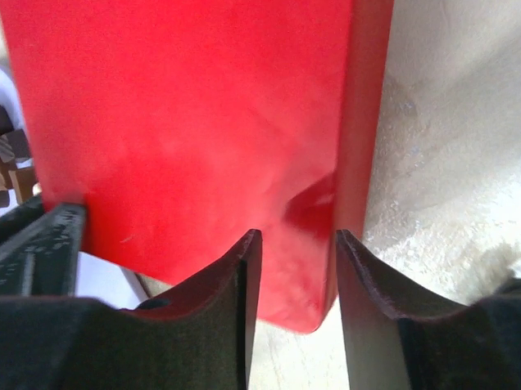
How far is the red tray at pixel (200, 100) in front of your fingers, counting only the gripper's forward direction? Around 1.8in forward.
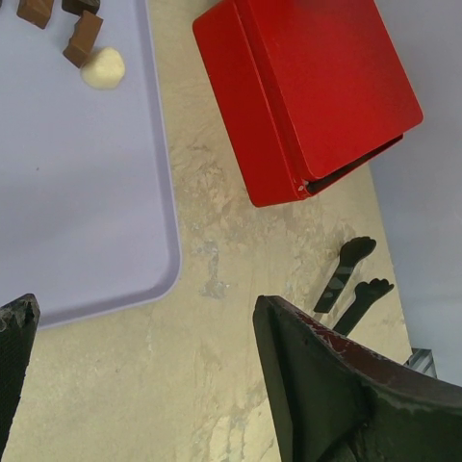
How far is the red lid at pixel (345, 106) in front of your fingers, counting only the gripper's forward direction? Around 11.5in forward.
